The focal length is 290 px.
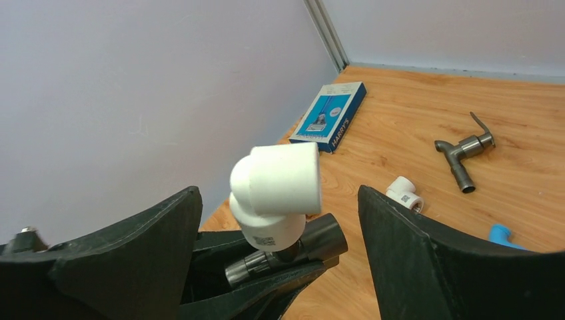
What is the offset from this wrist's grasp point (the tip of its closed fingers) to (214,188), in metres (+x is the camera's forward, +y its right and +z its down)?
(0.594, -0.162, 0.060)

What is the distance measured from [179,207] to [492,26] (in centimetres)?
60.4

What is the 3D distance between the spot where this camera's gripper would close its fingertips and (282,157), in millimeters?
31

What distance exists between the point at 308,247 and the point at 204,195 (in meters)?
0.58

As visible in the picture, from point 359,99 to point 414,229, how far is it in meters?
0.62

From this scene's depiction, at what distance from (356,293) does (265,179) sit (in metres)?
0.37

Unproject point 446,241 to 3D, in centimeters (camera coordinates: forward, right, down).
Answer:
(7.4, 4.4, 2.2)

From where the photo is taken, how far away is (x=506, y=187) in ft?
1.31

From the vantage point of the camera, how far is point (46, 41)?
480 mm

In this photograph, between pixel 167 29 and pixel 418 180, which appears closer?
pixel 418 180

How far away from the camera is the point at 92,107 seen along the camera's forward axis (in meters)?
0.54

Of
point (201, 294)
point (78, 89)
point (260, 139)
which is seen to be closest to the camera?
point (201, 294)

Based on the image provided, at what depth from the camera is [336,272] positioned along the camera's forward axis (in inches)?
17.69

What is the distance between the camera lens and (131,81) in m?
0.57

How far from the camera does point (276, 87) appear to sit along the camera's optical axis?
29.76 inches

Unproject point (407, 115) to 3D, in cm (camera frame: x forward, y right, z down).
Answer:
(57.9, 26.0, -8.8)

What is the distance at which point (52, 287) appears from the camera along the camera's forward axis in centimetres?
5.5

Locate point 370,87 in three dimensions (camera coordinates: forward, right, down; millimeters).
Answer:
(696, 222, -174)

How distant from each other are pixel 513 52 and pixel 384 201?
0.57 metres

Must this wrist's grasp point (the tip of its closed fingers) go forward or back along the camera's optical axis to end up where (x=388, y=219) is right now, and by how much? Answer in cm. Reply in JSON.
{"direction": "back", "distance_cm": 4.6}

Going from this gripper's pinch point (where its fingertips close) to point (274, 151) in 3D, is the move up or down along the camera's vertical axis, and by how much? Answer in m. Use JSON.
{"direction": "up", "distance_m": 0.021}

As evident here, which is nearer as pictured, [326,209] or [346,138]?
[326,209]

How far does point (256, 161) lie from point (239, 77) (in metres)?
0.60

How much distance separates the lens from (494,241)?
1.147ft

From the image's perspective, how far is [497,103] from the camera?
0.49 m

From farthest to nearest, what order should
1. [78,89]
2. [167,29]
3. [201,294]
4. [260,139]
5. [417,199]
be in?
1. [260,139]
2. [167,29]
3. [78,89]
4. [417,199]
5. [201,294]

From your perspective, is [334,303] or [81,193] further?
[81,193]
